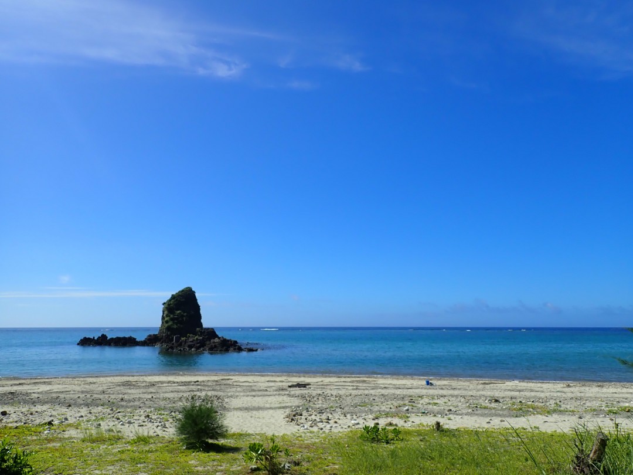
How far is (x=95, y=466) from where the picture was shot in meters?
10.2

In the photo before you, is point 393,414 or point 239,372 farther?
point 239,372

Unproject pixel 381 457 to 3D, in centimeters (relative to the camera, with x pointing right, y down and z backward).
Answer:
(159, 540, -1020)

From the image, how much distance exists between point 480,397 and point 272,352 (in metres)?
57.9

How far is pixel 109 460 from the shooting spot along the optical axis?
35.0 ft

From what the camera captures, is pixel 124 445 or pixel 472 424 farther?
pixel 472 424

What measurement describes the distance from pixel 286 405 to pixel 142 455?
39.6ft

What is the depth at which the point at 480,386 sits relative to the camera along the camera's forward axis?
31.2m

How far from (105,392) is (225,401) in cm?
972

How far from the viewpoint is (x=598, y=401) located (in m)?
23.6

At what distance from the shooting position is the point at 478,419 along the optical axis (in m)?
18.1

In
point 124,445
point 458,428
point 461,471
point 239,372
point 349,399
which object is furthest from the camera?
point 239,372

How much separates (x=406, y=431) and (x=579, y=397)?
16.6 metres

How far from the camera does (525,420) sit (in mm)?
17547

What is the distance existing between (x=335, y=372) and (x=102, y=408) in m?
26.7

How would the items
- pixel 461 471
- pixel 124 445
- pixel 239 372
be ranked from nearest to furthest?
pixel 461 471 < pixel 124 445 < pixel 239 372

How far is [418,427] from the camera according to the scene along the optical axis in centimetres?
1582

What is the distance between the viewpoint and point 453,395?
25.6 m

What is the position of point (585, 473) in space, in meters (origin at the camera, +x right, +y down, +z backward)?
(4.87, 4.27, -7.50)

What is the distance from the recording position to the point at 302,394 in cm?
2633

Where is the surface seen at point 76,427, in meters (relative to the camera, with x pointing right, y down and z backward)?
(-9.10, 7.19, -15.71)

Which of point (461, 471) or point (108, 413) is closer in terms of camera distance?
point (461, 471)

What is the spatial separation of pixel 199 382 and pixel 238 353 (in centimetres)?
4329
